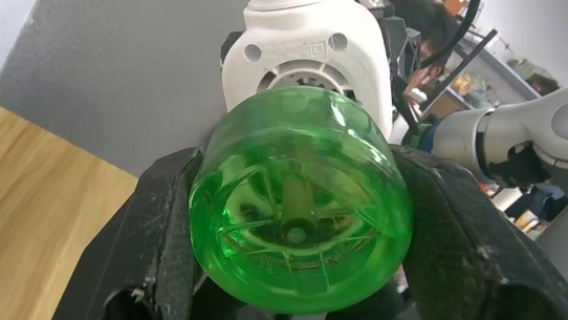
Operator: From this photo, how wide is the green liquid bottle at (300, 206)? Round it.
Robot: 0.04 meters
